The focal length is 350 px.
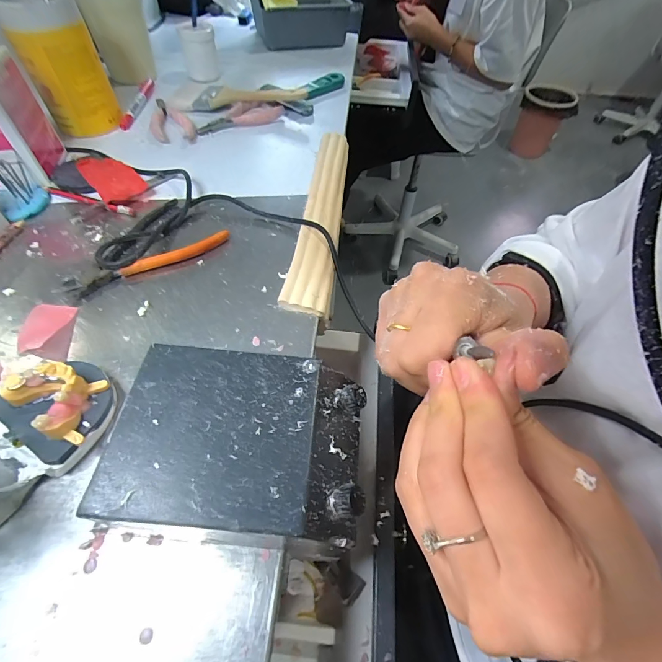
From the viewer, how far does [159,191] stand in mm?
407

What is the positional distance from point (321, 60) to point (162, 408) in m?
0.76

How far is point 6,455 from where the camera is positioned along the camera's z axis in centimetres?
22.3

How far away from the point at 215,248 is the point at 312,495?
272 mm

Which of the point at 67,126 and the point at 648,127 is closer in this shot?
the point at 67,126

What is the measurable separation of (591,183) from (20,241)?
259.7 cm

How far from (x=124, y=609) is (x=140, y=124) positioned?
1.782ft

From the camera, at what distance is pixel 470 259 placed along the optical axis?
1909 millimetres

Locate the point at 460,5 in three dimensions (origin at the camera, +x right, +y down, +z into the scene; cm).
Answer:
(32.5, -81.9, 89.1)

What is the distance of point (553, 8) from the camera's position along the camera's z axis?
863 mm

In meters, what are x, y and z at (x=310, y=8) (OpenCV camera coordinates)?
(-0.036, -0.577, 0.636)

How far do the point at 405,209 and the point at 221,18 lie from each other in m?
0.92

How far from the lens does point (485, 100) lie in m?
1.00

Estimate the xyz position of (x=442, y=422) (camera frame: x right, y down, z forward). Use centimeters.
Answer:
(4.1, 3.4, 13.2)

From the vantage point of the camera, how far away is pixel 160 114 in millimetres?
489

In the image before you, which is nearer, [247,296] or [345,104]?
[247,296]

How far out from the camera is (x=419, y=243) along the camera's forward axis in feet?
4.85

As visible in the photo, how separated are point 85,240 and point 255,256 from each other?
0.17 m

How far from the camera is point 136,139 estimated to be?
0.46 metres

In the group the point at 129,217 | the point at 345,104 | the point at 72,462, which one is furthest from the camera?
the point at 345,104

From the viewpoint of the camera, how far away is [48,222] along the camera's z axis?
36.3cm

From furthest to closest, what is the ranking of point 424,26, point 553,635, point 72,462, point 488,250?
1. point 488,250
2. point 424,26
3. point 72,462
4. point 553,635

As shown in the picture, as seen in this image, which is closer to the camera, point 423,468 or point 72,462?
point 423,468
